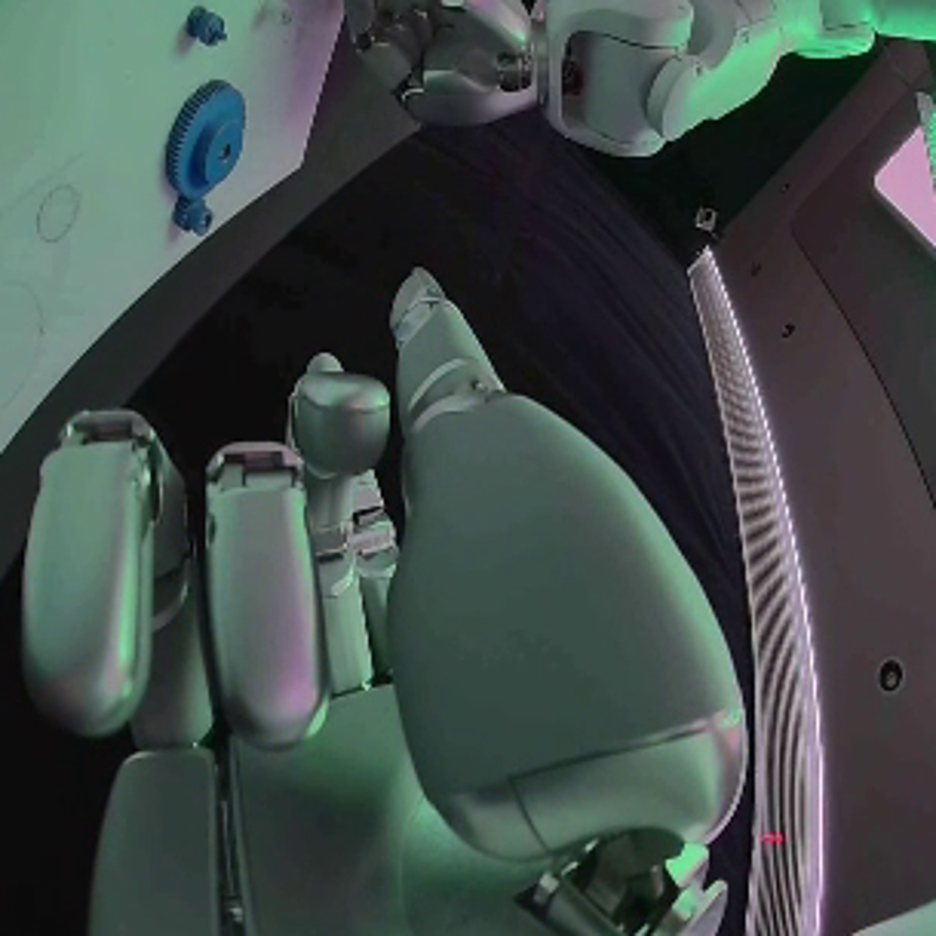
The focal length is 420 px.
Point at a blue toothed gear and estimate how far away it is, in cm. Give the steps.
Location: (207, 133)
Edge pixels: (183, 198), (228, 84)
Size in pixels = sqrt((228 - 183)^2 + (198 - 84)^2) = 123 px
Real size ≈ 5.9 cm
Depth = focal length * real size / size in pixels = 420 * 5.9 / 123 = 20.1 cm
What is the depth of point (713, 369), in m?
2.04
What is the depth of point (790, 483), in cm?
128.2
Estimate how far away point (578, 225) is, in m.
1.75
